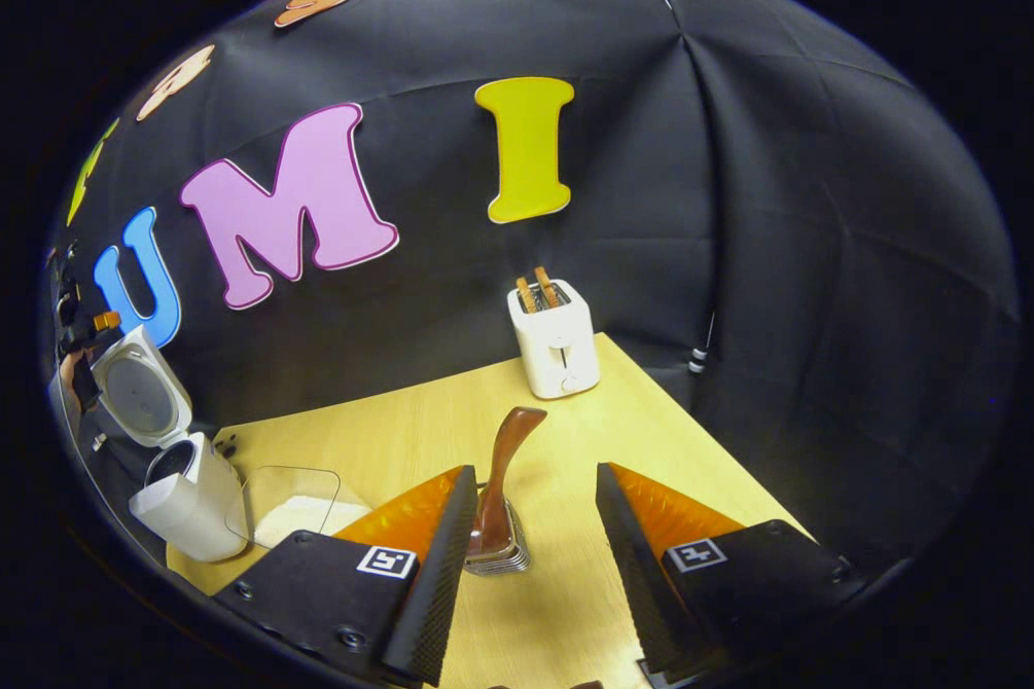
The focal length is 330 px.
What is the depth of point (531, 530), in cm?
31.3
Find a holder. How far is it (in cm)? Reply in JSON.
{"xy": [497, 552], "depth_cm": 22.8}
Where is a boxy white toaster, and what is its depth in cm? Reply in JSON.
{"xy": [557, 340], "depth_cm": 48.0}
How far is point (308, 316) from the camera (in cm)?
50.9
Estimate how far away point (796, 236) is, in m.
0.390
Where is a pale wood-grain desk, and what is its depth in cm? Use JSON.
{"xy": [437, 433], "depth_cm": 51.8}
